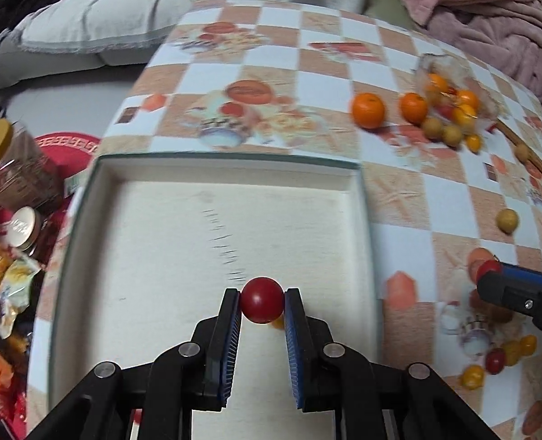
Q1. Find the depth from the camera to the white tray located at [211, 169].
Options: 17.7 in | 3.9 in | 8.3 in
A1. 8.3 in

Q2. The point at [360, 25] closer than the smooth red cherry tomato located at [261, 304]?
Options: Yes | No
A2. No

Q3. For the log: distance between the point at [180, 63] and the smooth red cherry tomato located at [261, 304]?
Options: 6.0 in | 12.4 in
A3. 12.4 in

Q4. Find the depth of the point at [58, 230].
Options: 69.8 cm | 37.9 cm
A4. 37.9 cm

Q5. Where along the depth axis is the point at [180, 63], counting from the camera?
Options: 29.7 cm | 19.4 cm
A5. 29.7 cm

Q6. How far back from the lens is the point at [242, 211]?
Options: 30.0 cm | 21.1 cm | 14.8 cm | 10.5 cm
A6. 21.1 cm

